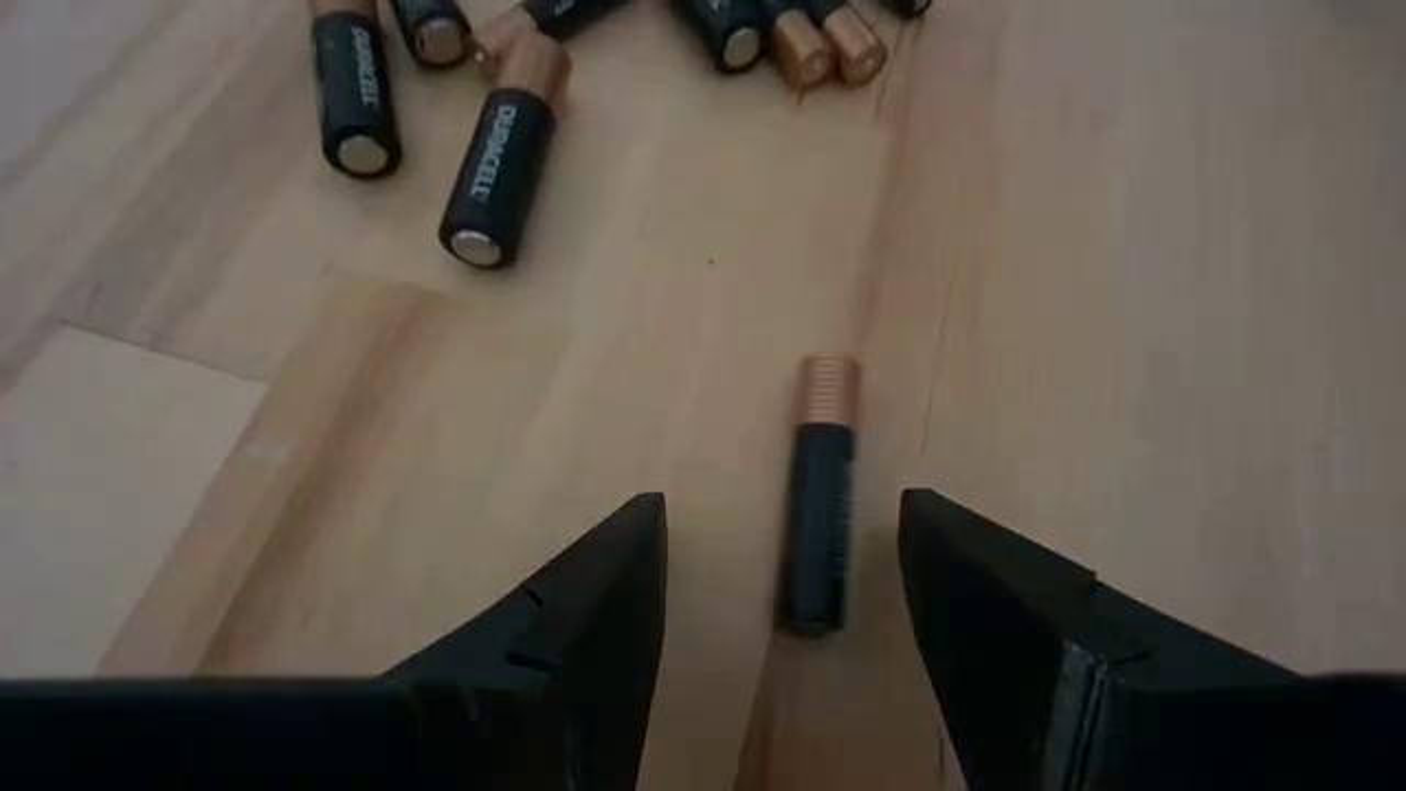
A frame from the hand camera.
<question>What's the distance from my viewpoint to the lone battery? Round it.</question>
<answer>The z-distance from the camera to the lone battery is 11cm.</answer>
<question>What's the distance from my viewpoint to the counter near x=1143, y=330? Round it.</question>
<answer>The z-distance from the camera to the counter is 13cm.</answer>
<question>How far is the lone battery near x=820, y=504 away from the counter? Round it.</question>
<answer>The distance from the lone battery to the counter is 7cm.</answer>
